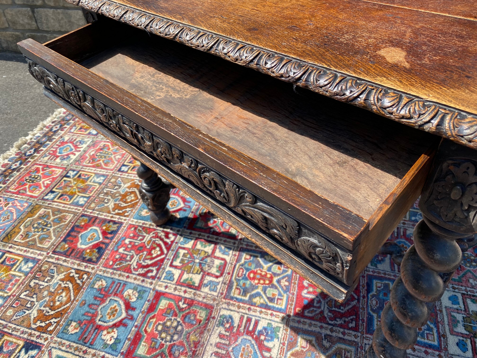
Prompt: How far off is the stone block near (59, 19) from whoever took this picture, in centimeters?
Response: The z-distance from the camera to the stone block near (59, 19) is 251 centimeters.

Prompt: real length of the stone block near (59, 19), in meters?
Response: At full length, the stone block near (59, 19) measures close to 0.27 meters.

